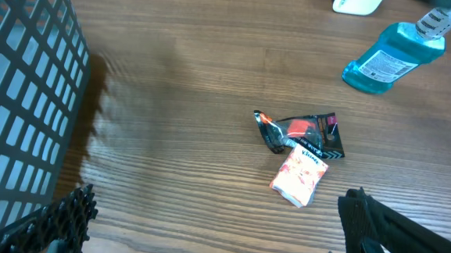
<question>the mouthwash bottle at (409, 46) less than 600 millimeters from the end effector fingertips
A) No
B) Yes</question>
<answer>B)</answer>
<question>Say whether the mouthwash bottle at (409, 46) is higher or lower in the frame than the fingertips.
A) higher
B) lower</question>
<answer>A)</answer>
